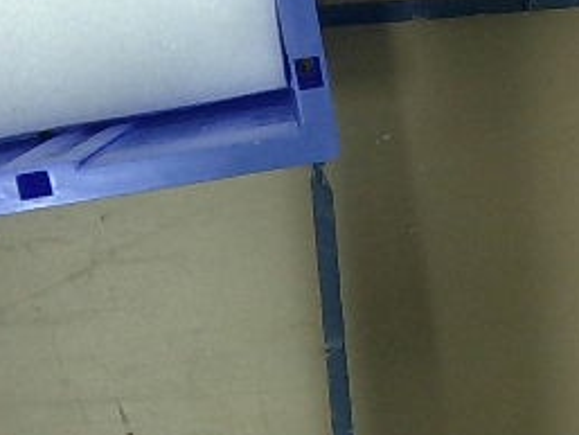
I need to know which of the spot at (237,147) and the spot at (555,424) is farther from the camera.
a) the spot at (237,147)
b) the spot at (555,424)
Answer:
b)
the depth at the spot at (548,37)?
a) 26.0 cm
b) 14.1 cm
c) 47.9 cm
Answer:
c)
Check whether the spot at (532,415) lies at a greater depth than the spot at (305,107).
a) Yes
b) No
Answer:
a)
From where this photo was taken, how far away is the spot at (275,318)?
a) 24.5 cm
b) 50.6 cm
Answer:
b)
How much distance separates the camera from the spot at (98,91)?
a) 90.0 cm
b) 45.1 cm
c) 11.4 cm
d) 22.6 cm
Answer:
b)
